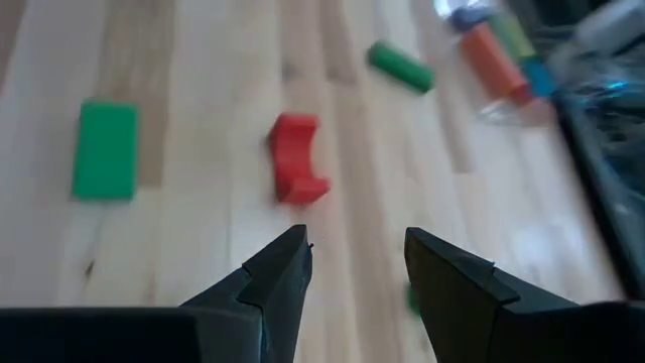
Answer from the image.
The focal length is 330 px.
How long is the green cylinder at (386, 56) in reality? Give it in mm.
77 millimetres
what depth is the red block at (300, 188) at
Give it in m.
0.222 metres
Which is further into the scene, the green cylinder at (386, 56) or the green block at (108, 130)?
the green cylinder
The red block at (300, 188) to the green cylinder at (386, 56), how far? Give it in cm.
19.2 centimetres
